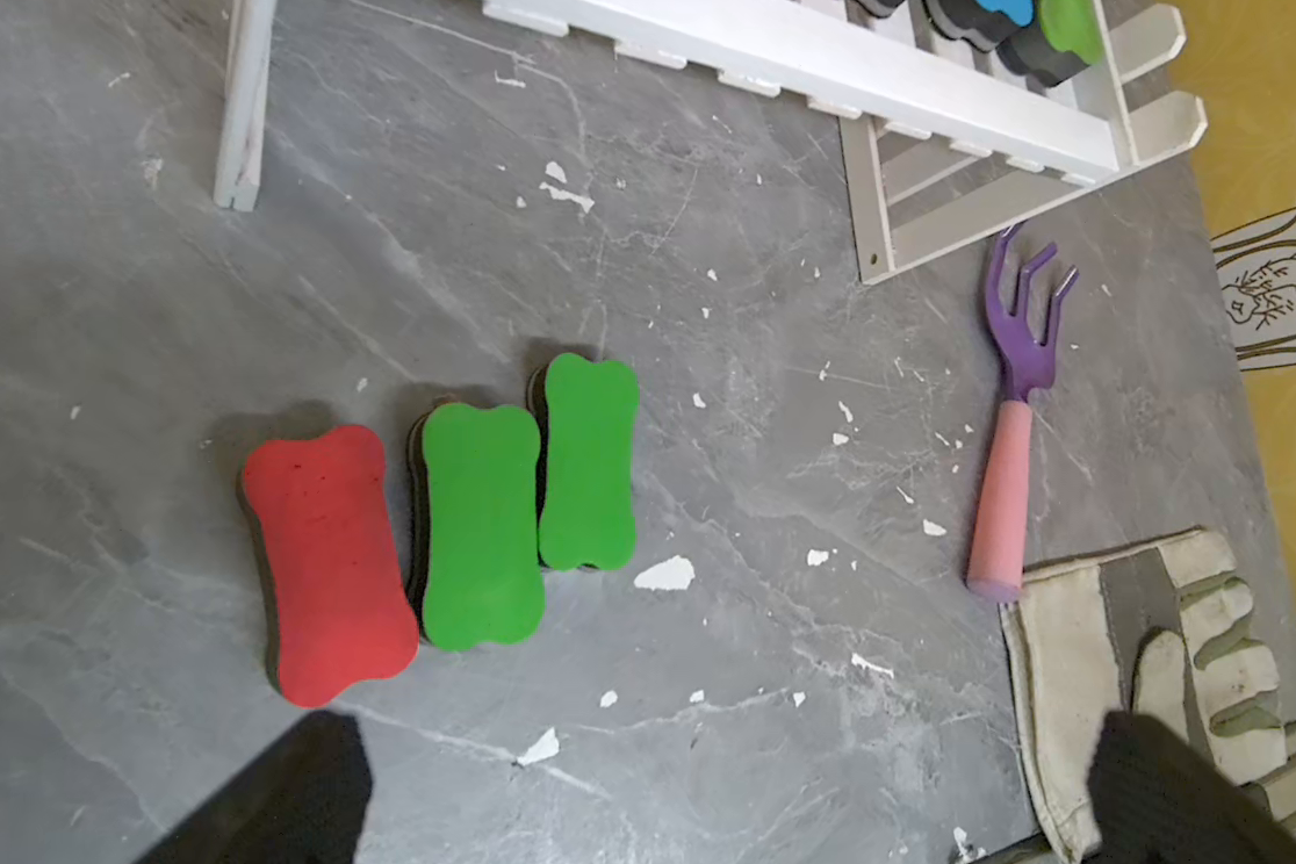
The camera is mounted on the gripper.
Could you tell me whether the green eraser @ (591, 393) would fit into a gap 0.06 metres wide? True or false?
true
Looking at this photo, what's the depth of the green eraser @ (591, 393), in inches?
11.3 inches
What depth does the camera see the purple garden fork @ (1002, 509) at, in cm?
40.1 centimetres
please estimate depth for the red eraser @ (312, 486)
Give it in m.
0.228 metres
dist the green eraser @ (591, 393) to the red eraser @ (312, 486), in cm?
9.6 centimetres
